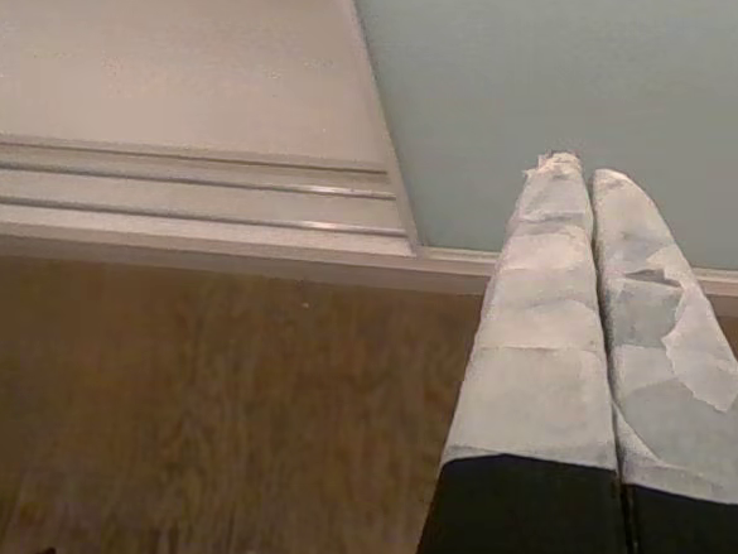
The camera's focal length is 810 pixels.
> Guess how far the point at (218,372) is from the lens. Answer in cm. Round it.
89 cm
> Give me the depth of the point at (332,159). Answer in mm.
876 mm
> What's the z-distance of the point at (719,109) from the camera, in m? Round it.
0.51 m
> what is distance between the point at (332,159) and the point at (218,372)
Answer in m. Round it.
0.25 m
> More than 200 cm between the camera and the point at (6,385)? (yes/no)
no
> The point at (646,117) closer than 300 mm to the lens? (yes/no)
no
